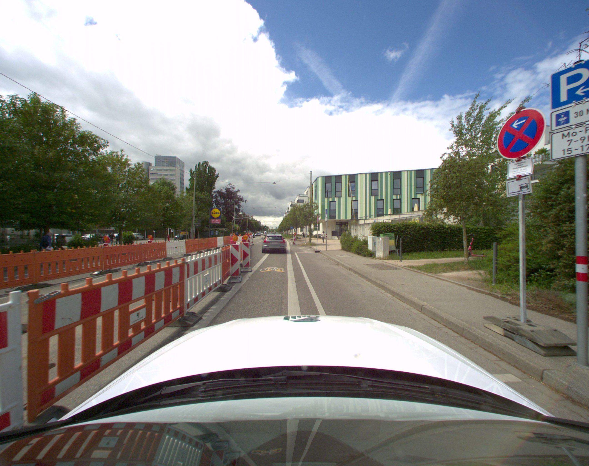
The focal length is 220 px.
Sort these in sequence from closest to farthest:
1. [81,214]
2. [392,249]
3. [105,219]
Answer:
[392,249], [81,214], [105,219]

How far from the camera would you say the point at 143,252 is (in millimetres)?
11070

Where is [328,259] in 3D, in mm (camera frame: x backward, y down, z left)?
(-12815, 1621, -1747)

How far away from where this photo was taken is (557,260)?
4.04 metres

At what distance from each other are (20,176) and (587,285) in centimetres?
2160

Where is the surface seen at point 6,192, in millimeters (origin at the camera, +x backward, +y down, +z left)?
(-11581, -2009, 15380)

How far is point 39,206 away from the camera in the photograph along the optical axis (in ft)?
41.4

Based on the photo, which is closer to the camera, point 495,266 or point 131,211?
point 495,266

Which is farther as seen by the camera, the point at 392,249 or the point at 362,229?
the point at 362,229

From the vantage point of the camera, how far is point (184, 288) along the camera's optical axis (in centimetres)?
378

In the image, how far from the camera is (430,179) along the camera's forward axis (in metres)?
9.65

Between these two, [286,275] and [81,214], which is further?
[81,214]

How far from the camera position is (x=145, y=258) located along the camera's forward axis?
11242mm

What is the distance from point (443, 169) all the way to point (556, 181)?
190 inches

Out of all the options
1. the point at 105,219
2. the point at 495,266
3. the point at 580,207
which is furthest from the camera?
the point at 105,219

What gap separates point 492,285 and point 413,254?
6743mm

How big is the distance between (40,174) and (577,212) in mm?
22252

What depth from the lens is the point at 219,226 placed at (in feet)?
198

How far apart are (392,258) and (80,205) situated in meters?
21.7

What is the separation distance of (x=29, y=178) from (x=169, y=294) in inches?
595

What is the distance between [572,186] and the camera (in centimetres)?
370

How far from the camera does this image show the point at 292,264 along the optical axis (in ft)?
35.8

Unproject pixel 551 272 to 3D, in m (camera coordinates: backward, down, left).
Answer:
(-4.23, 0.76, -4.85)
